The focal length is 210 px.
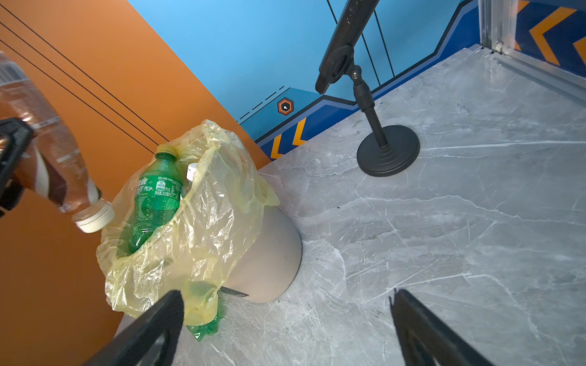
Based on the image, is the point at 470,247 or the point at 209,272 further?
the point at 470,247

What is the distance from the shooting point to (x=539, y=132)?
30.6 centimetres

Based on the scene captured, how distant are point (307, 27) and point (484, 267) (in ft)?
1.597

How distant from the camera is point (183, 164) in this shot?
367mm

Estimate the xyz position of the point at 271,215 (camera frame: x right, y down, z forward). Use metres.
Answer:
(-0.037, 0.050, 0.349)

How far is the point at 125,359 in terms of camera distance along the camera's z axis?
6.3 cm

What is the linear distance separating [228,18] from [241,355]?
1.969 feet

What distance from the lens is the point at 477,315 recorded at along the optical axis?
0.243 metres

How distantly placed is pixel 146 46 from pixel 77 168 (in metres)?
0.376

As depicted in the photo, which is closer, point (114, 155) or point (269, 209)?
point (269, 209)

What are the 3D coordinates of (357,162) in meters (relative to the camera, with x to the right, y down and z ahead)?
(0.137, -0.041, 0.461)

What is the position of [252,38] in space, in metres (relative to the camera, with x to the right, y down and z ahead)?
(-0.088, -0.294, 0.456)

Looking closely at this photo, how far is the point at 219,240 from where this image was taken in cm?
22.2

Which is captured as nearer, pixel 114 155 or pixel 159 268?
pixel 159 268

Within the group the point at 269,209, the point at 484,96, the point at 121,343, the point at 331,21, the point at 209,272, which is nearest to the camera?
the point at 121,343

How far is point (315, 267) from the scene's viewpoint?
382 mm

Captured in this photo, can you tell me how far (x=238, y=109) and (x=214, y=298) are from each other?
1.443 feet

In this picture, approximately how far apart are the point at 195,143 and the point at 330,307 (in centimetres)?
32.7

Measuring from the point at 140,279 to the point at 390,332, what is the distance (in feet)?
0.978

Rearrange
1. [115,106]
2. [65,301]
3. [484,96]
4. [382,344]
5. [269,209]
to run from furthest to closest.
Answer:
[65,301], [115,106], [484,96], [269,209], [382,344]

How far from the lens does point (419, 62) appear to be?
50.8 cm

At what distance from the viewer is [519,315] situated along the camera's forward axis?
22.8cm

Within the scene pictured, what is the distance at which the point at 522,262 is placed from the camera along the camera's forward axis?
247 millimetres
